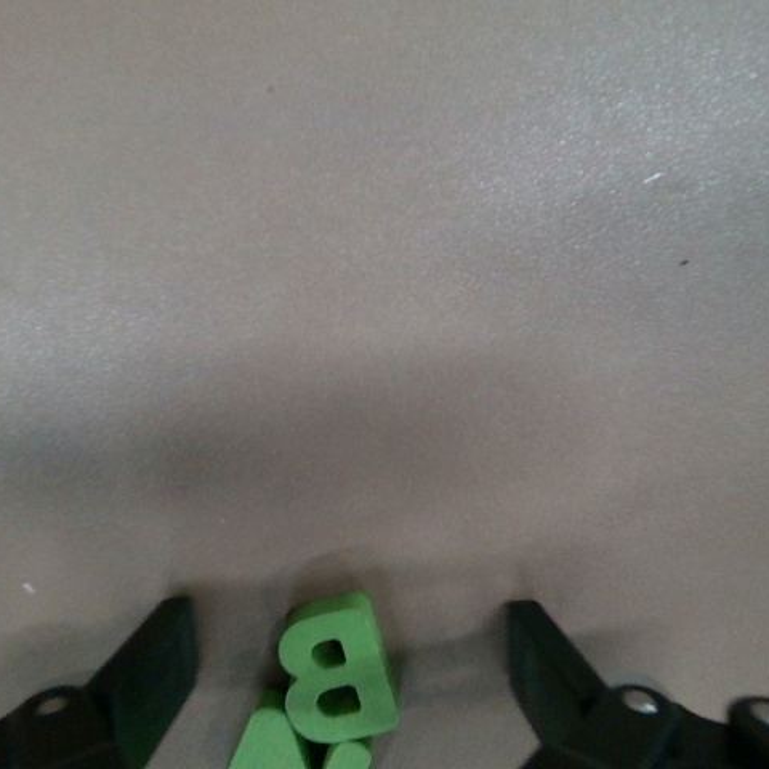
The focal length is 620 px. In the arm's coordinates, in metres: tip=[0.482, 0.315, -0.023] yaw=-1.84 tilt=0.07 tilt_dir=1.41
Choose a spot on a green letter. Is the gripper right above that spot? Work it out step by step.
Green letter: pixel (338, 700)
Spot straight below the gripper: (353, 612)
Offset right in the picture ≈ 0.000 m
Offset up in the picture ≈ -0.008 m
Picture right, in the arm's axes = (cos(yaw), sin(yaw)) = (cos(-1.84), sin(-1.84)) = (-0.266, -0.964)
Picture up, in the arm's axes = (-sin(yaw), cos(yaw)) = (0.964, -0.266)
Move = offset right × picture right + offset up × picture up = 0.000 × (-0.266, -0.964) + (-0.008) × (0.964, -0.266) = (-0.008, 0.002) m
New position = tip + move = (0.482, 0.315) + (-0.008, 0.002) = (0.474, 0.317) m
Distance to move = √((-0.008)² + 0.002²) = 0.008 m
Lined up (within 0.02 m)? 0.008 < 0.02, so yes
